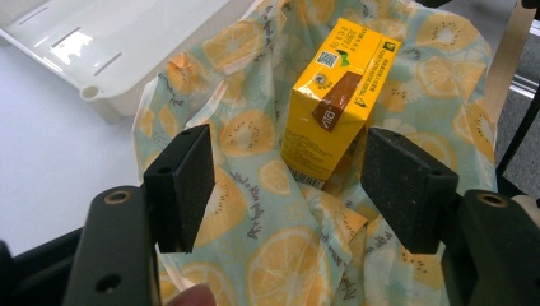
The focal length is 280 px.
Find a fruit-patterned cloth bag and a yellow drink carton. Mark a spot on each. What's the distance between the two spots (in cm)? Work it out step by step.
Fruit-patterned cloth bag: at (298, 246), depth ≈ 13.9 cm
Yellow drink carton: at (338, 86), depth ≈ 14.0 cm
Gap across the image ≈ 8.3 cm
Depth gap = 14.0 − 13.9 = 0.1 cm
Distance = √(gap across the image² + depth gap²) = √(8.3² + 0.1²) = 8.3 cm
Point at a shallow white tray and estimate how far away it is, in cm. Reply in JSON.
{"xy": [106, 42], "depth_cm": 28.8}
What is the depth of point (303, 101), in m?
0.14
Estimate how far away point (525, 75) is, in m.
1.13
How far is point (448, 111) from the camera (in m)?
0.17
